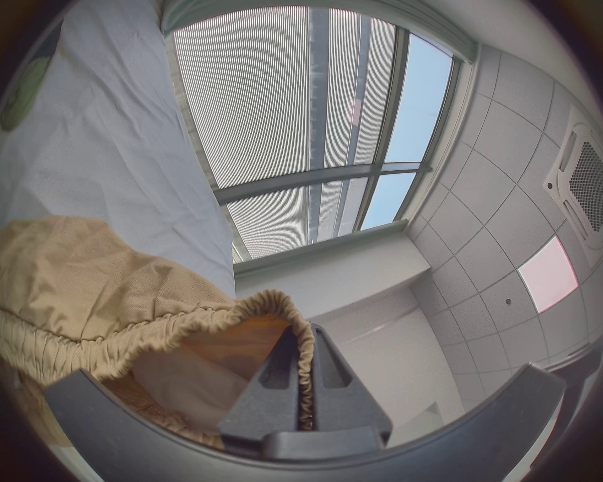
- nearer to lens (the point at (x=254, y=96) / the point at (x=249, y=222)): The point at (x=254, y=96).
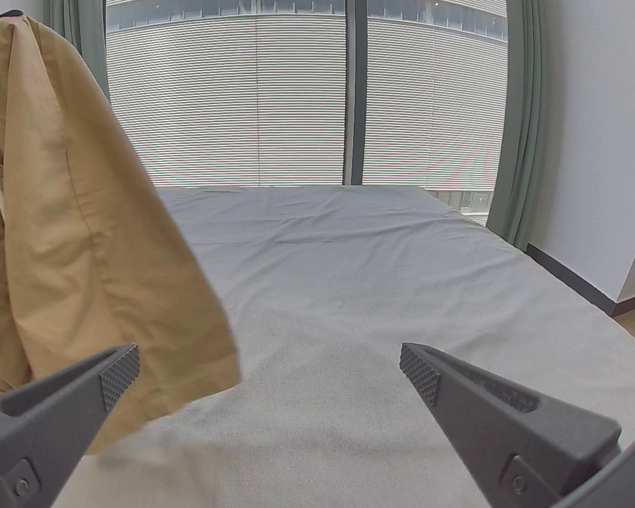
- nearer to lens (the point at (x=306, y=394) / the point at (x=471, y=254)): The point at (x=306, y=394).
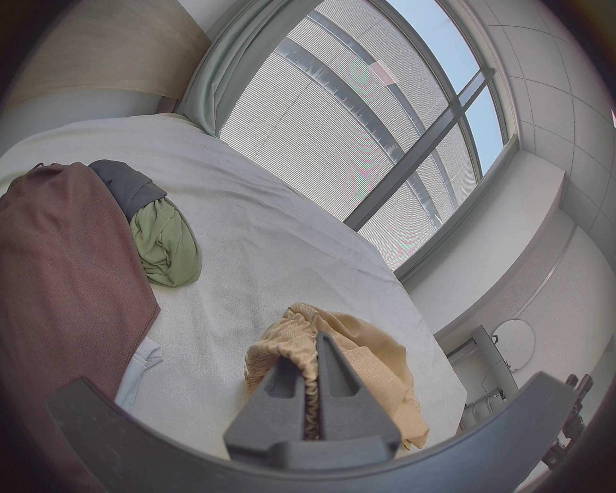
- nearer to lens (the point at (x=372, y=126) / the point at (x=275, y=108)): The point at (x=275, y=108).
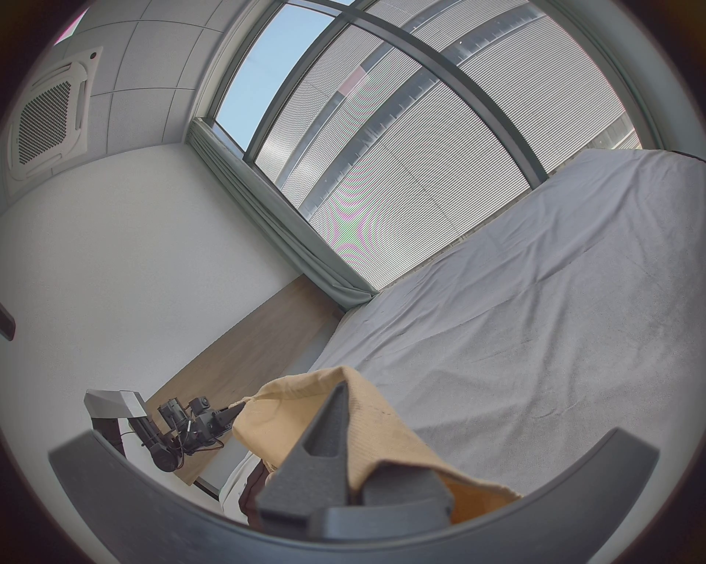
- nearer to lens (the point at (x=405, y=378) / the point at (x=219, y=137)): The point at (x=405, y=378).
